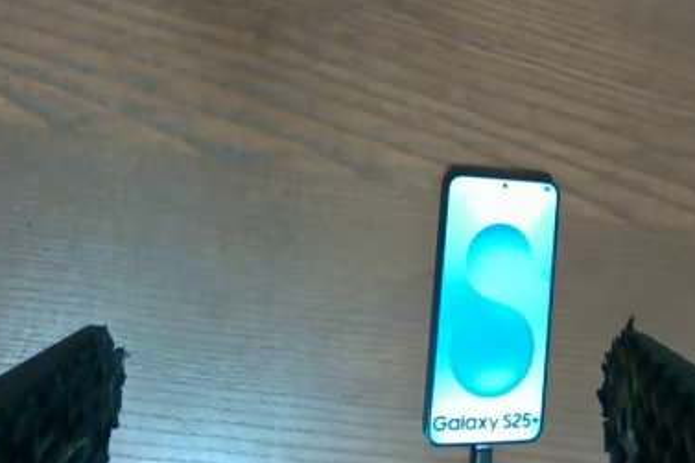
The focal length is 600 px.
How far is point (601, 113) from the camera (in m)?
0.387
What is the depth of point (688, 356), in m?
0.403
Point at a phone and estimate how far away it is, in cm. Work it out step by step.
Position in the image: (500, 203)
Endpoints: (481, 443), (502, 171)
Size in the image = √((502 - 481)² + (443 - 171)²) = 273 px
Real size ≈ 15.8 cm
Depth = focal length · real size / size in the image = 600 · 15.8 / 273 = 34.7 cm
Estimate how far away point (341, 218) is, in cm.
33.4
